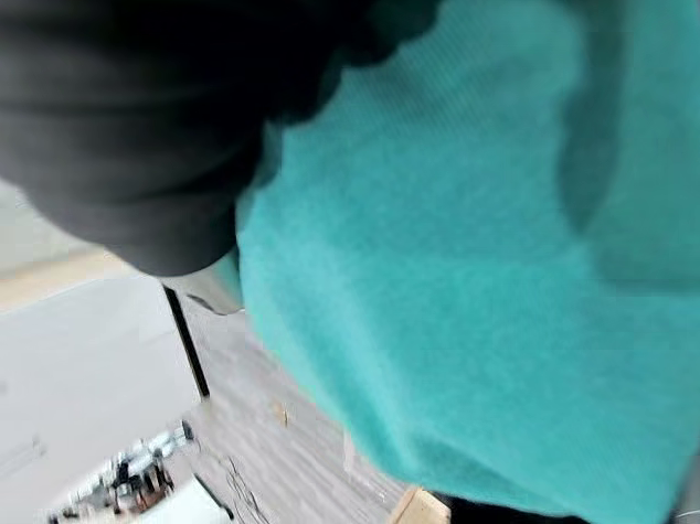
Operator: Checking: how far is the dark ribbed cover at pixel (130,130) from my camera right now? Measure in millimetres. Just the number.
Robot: 72
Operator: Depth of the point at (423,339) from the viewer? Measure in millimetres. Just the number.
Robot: 92
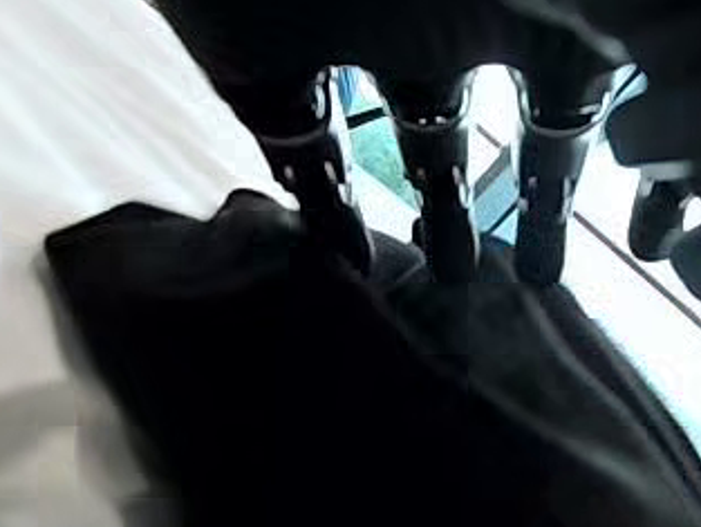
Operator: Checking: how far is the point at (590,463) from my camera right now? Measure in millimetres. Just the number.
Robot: 127
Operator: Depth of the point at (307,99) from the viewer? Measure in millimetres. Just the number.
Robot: 112
